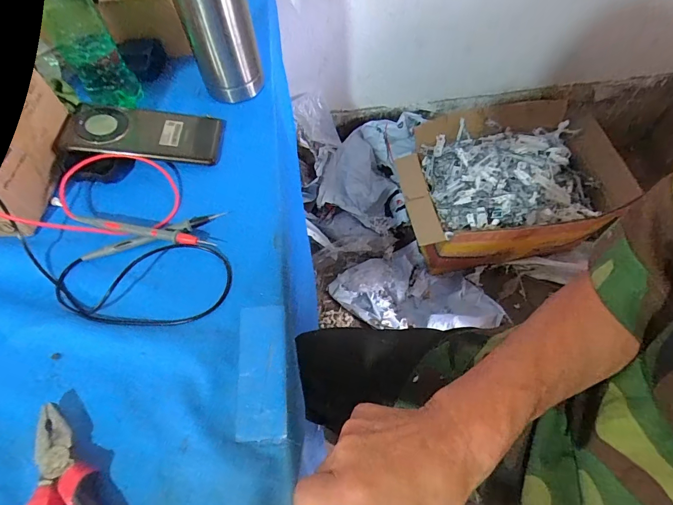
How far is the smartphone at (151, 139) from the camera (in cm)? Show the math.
Edges: (64, 125), (222, 142)
Actual size parallel to the image plane ~ 18.8 cm
Apparent size = sqrt((222 - 64)**2 + (142 - 125)**2) = 159 px
Focal length ~ 370 px
Distance from the camera = focal length * actual size / apparent size = 370 * 18.8 / 159 = 43.7 cm
